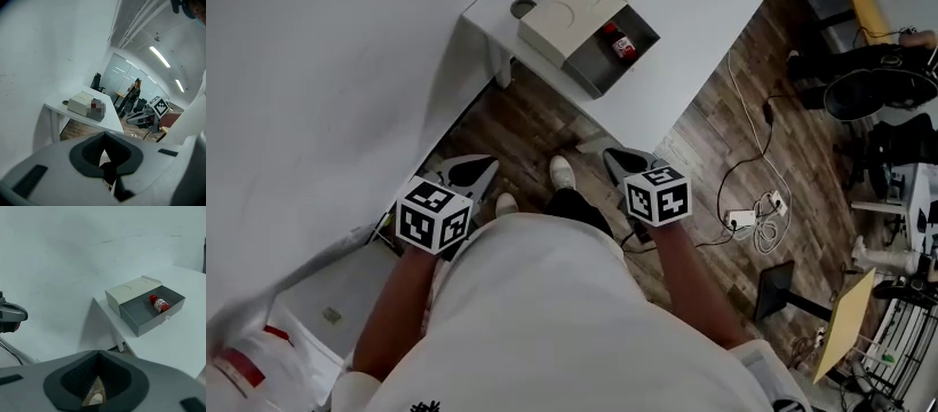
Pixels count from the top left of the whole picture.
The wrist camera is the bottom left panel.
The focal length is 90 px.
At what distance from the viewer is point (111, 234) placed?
1.358ft

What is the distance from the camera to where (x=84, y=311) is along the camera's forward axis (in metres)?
0.60

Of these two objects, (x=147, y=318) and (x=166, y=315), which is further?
(x=147, y=318)

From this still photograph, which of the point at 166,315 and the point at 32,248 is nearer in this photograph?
the point at 166,315

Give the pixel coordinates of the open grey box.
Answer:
[144,320]

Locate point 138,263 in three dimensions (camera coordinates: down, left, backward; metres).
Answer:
(-0.331, -0.256, -0.559)

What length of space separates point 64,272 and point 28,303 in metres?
0.30

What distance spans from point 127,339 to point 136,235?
64.0 centimetres

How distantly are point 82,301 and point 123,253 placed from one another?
1.378 feet

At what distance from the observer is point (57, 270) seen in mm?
417

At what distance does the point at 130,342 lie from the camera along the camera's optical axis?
25.0cm

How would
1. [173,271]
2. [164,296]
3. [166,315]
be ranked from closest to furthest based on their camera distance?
[166,315] → [164,296] → [173,271]

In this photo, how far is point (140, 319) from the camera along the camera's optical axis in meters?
0.31

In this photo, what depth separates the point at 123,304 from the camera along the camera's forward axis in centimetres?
34.3

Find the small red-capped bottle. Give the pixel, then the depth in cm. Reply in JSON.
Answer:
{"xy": [159, 303], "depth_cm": 29.0}

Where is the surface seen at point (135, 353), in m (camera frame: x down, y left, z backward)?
(0.124, -0.091, -0.220)

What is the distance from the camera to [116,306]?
336 millimetres

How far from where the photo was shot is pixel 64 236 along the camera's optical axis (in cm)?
34.1

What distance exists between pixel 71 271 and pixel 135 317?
0.41 m
